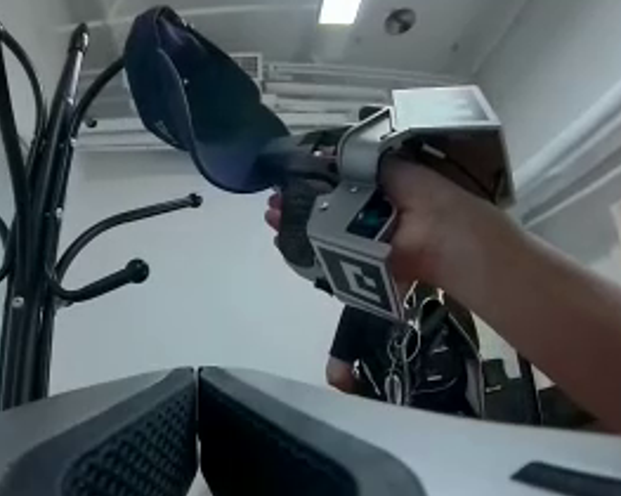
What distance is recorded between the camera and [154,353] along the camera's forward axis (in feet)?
6.97

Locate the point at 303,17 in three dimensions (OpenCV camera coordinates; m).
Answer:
(0.029, -1.682, 2.338)

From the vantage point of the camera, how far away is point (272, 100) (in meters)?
2.39

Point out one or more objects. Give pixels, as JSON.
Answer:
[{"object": "cap", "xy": [204, 98]}]

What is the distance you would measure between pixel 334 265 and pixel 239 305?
7.509 feet

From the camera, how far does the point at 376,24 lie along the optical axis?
2.48 meters

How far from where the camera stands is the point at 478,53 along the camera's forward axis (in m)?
2.84

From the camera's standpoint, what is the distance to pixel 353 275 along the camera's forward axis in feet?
0.76

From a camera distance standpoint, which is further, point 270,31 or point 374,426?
point 270,31

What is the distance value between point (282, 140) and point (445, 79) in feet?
10.69

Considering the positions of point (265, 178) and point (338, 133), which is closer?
point (338, 133)

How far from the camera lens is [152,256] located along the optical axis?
7.716 feet

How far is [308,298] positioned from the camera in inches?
102.78

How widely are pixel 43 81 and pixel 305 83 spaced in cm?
192.8

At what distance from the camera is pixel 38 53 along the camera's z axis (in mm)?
1540

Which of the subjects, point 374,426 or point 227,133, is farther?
point 227,133

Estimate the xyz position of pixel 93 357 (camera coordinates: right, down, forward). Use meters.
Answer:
(-1.320, 0.753, 1.966)

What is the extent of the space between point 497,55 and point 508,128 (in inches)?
24.18
